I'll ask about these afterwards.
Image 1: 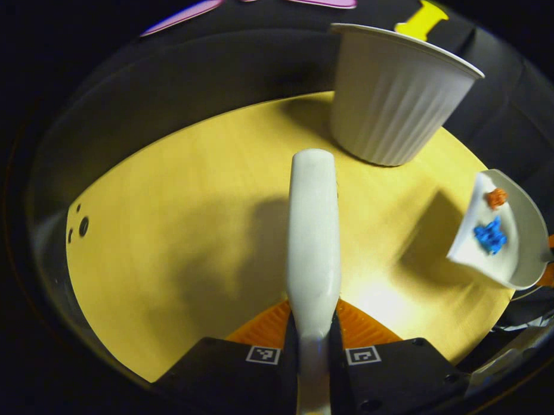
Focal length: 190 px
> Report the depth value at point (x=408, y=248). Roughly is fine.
178 mm
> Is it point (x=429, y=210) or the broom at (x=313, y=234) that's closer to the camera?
the broom at (x=313, y=234)
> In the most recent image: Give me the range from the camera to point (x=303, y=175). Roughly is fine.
125 mm
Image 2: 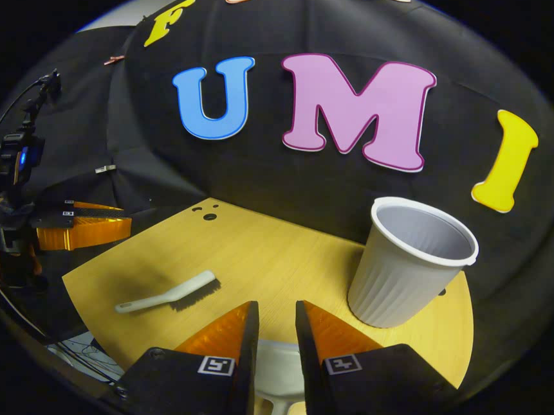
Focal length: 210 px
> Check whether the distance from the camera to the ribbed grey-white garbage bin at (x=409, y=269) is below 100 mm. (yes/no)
no
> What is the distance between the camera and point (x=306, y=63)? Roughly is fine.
377 mm
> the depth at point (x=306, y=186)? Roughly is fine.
616 mm
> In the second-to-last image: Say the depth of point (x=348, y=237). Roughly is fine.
192 mm
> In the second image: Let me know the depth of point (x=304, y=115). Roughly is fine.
477 mm
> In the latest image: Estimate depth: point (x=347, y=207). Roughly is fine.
585 mm
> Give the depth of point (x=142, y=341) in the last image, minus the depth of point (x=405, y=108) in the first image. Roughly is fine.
129 mm
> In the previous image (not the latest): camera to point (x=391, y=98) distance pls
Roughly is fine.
131 mm
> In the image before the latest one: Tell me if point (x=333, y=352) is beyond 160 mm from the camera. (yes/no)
no
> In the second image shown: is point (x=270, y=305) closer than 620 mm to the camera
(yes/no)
yes
